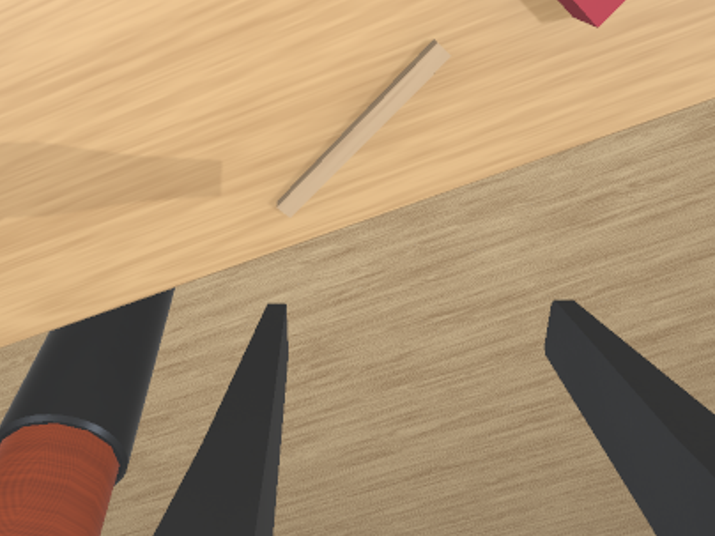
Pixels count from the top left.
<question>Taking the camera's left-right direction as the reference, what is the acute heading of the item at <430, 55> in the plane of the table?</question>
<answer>About 45°</answer>
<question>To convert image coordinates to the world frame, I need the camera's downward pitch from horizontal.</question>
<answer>About 54°</answer>
